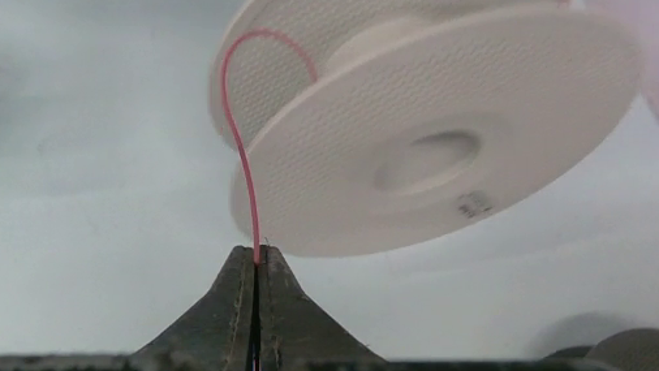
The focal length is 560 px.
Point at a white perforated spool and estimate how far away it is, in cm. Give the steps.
Pixel: (447, 124)
Edge pixels: (259, 205), (637, 47)
Size in the image = sqrt((637 - 259)^2 + (205 - 47)^2) = 410 px
Real size: about 17.0 cm
Depth = focal length * real size / size in the image = 560 * 17.0 / 410 = 23.2 cm
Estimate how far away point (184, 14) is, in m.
0.540
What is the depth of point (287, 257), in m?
0.449
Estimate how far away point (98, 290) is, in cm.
40.3
